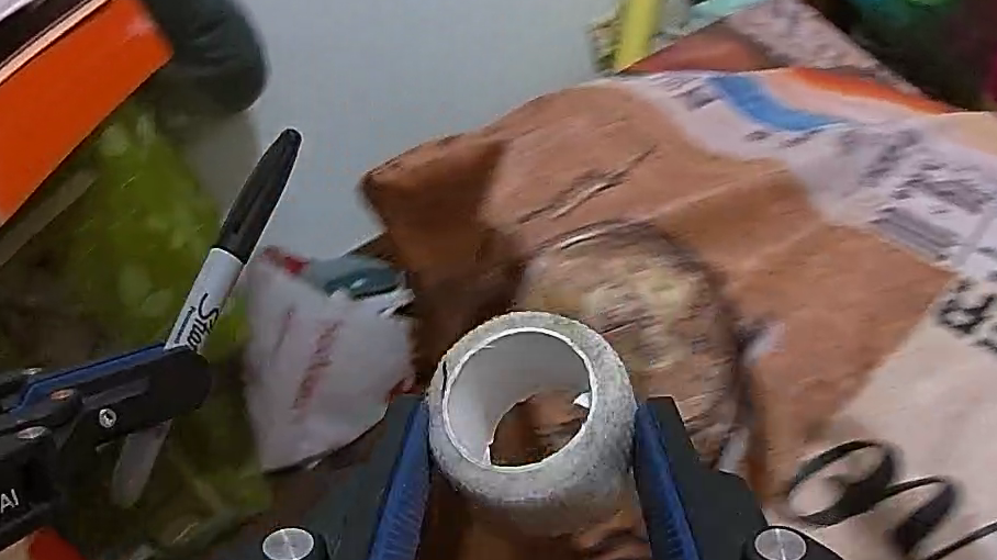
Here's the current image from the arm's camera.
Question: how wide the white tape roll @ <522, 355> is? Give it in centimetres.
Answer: 3.5 centimetres.

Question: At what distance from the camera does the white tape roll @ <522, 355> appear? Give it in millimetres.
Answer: 124 millimetres.

